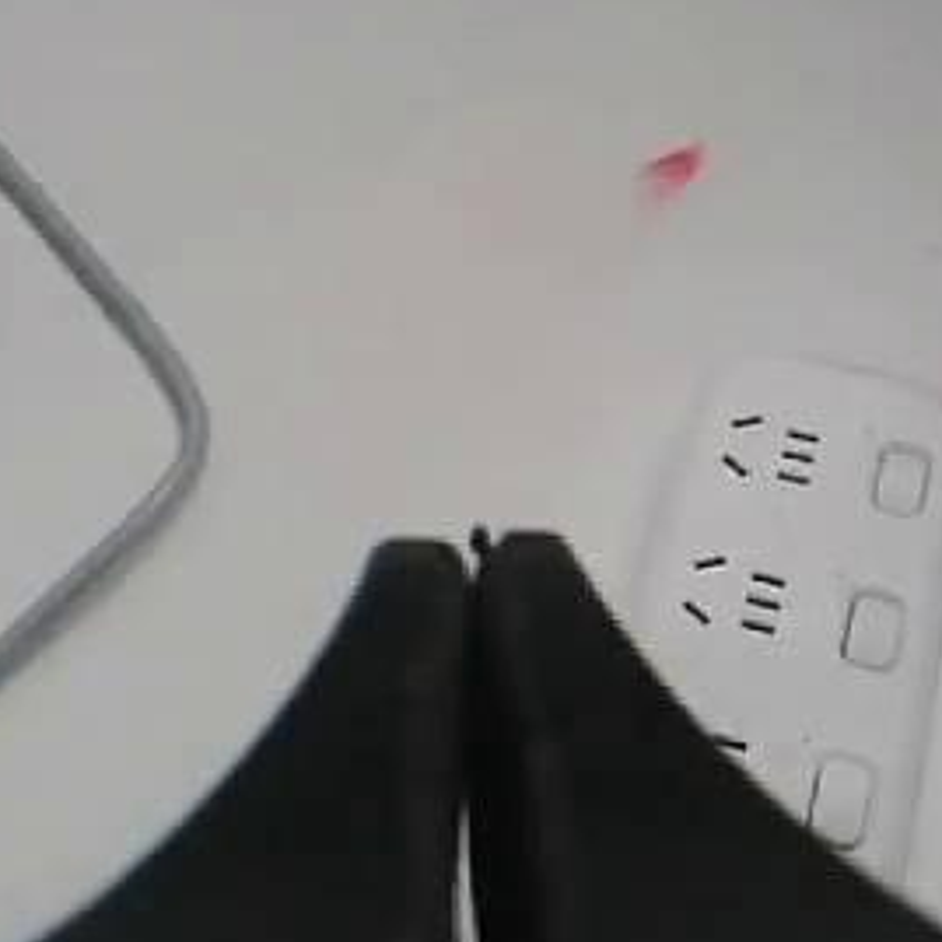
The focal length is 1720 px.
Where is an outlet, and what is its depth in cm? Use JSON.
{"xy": [793, 586], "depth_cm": 41.1}
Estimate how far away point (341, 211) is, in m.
0.540
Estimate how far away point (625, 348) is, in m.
0.497
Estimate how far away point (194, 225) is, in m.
0.540
